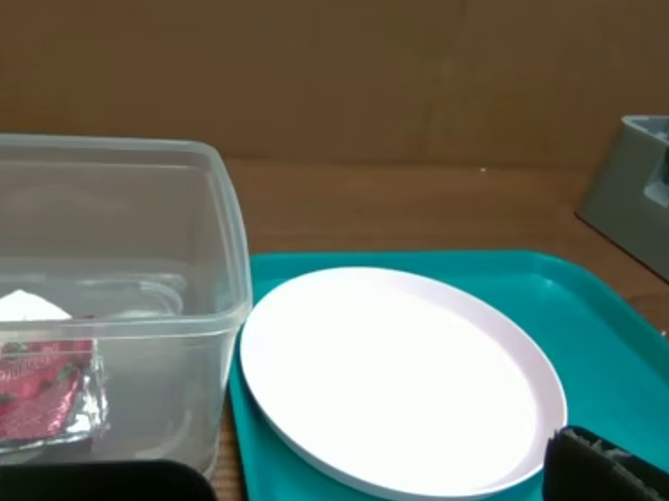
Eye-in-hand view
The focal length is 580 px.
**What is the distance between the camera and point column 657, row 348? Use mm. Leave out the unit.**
413

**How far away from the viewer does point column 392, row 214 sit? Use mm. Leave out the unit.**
559

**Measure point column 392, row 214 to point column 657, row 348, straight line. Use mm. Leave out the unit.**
242

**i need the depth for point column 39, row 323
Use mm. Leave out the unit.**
196

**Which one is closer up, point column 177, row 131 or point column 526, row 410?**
point column 526, row 410

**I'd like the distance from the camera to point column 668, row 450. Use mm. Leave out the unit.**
346

